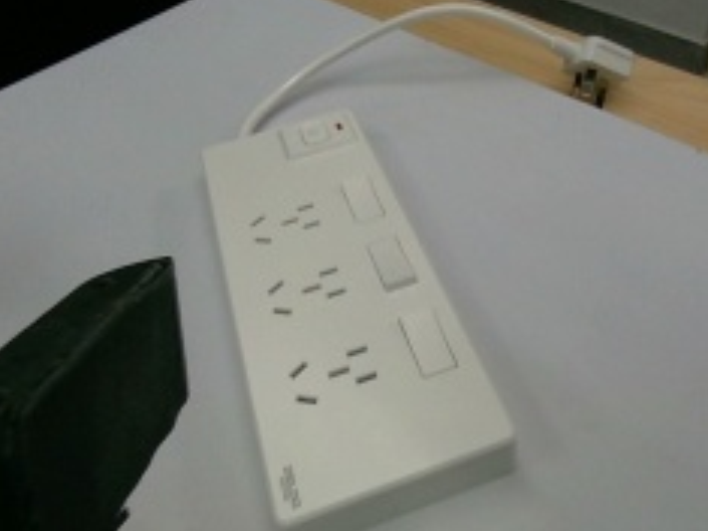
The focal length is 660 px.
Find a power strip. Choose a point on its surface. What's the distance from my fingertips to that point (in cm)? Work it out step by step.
Where the fingertips would meet: pixel (463, 291), depth ~ 11.2 cm
Power strip: pixel (378, 414), depth ~ 23.2 cm
Forward = object depth - fingertip depth = 23.2 - 11.2 = 12.0 cm
Right of the fingertips ~ -2.0 cm
Down from the fingertips ~ 5.2 cm
Distance = sqrt(forward**2 + right**2 + down**2) = sqrt(12.0**2 + (-2.0)**2 + 5.2**2) = 13.2 cm
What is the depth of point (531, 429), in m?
0.25
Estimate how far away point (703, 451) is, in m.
0.24
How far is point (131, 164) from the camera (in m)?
0.39
